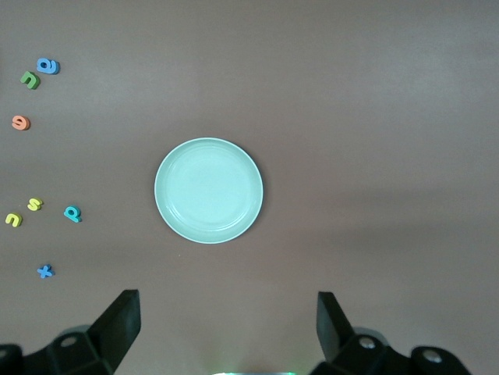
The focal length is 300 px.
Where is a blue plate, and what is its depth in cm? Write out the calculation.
Location: (208, 185)
Edges: (170, 152), (246, 228)
Size in the image = sqrt((246 - 170)^2 + (228 - 152)^2) = 107 px
Actual size: about 19.9 cm
Distance = focal length * actual size / size in the image = 300 * 19.9 / 107 = 55.8 cm
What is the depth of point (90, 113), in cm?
55.3
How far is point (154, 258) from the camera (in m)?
0.611
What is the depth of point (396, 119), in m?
0.546
